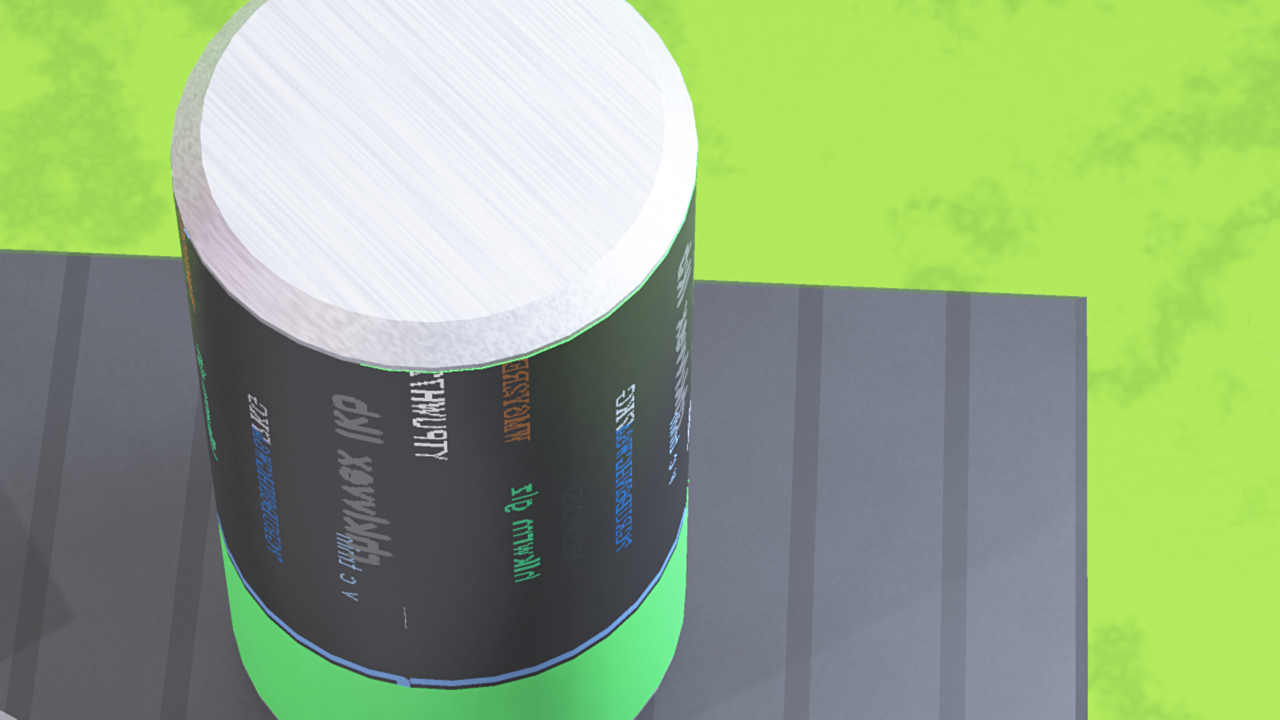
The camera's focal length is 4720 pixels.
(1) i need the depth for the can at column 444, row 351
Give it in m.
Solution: Around 0.57 meters
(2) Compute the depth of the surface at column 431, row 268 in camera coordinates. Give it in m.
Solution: Around 0.58 meters
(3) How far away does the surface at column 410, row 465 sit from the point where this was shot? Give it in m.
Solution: Around 0.59 meters
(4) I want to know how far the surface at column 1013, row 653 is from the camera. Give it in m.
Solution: Around 0.69 meters
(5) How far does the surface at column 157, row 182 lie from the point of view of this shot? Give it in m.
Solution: Around 1.50 meters
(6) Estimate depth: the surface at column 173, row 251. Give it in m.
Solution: Around 1.49 meters
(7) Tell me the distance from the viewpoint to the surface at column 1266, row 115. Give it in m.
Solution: Around 1.52 meters
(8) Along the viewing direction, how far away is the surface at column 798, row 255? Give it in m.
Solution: Around 1.49 meters
